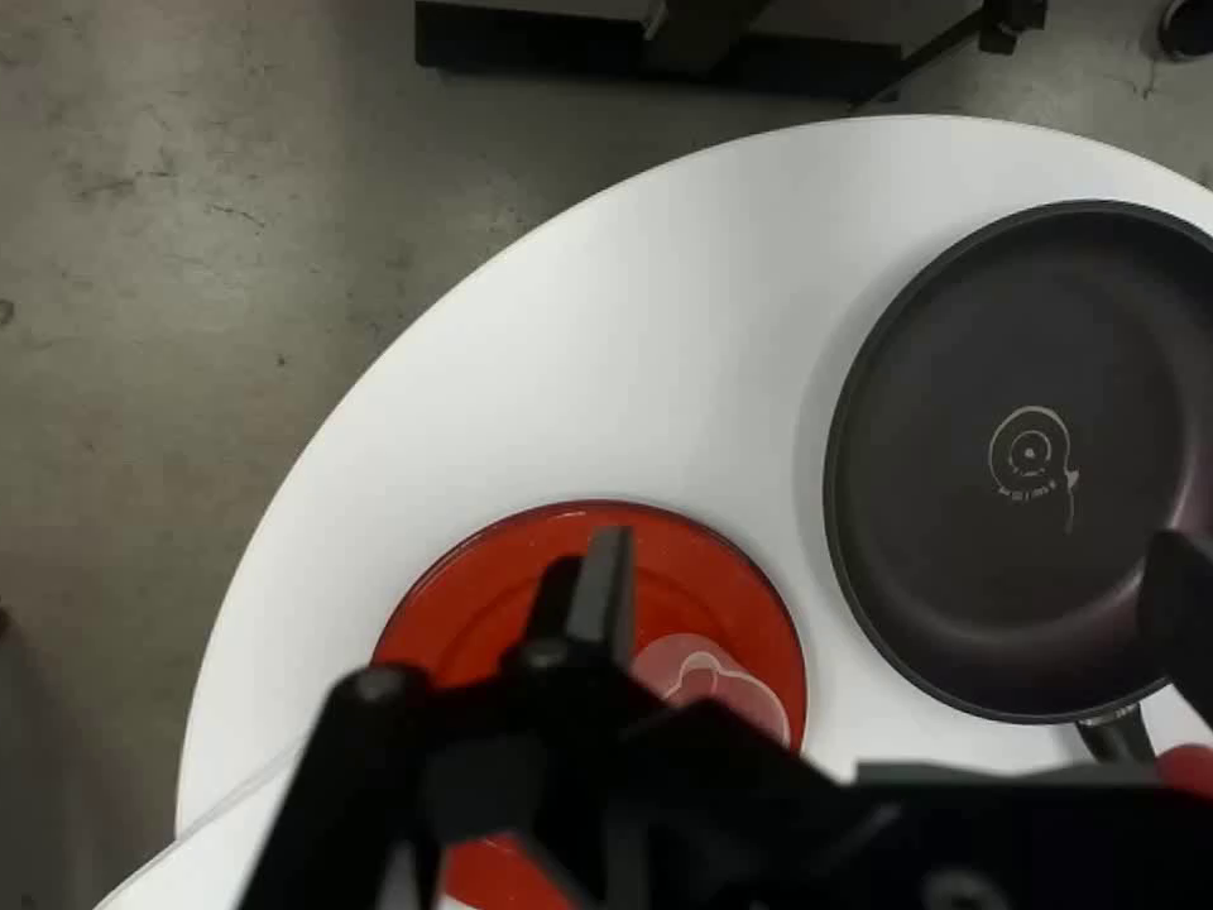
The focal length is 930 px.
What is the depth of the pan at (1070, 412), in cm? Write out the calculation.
Actual span ≈ 31.0 cm
Edges: (921, 687), (1203, 233)
Span in pixels = √((1203 - 921)² + (687 - 233)²) = 534 px
Depth = focal length × actual span / span in pixels = 930 × 31.0 / 534 = 54.0 cm
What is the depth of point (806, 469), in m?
0.562
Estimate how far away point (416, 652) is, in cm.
51.8
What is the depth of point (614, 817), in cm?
9.9
